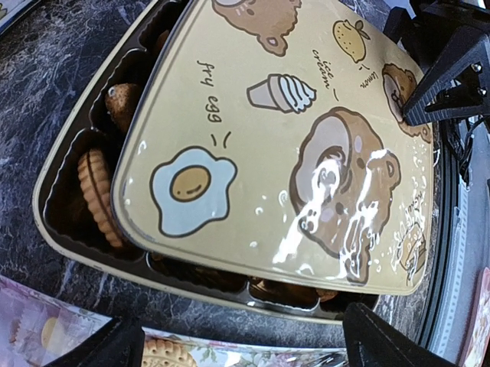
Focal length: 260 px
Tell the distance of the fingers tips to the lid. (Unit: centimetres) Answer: 6.4cm.
